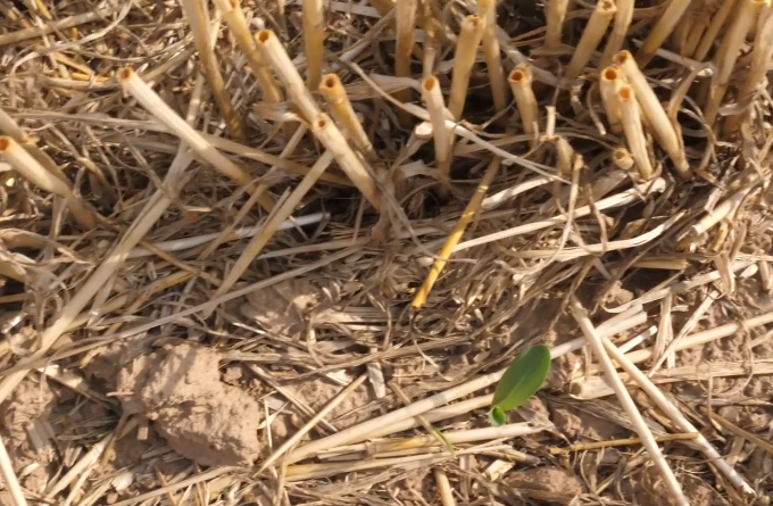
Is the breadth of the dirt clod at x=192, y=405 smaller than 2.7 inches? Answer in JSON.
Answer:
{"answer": true}
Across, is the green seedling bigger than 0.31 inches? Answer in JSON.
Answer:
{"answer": true}
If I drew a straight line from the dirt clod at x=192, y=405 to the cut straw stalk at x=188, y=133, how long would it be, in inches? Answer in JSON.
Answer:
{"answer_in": 5.5}
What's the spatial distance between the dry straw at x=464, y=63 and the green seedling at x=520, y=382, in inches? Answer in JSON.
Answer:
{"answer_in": 6.2}
